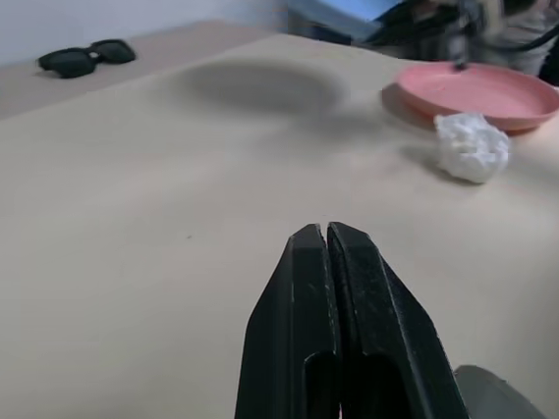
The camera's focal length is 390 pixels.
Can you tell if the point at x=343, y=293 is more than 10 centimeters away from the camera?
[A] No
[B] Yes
A
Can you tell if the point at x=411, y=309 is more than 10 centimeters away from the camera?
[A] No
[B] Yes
A
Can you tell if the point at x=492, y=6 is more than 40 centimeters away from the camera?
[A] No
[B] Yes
A
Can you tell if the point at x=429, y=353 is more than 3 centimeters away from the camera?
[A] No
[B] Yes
B
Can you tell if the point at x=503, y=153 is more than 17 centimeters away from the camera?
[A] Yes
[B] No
A
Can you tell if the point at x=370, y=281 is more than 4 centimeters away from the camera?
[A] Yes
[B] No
A
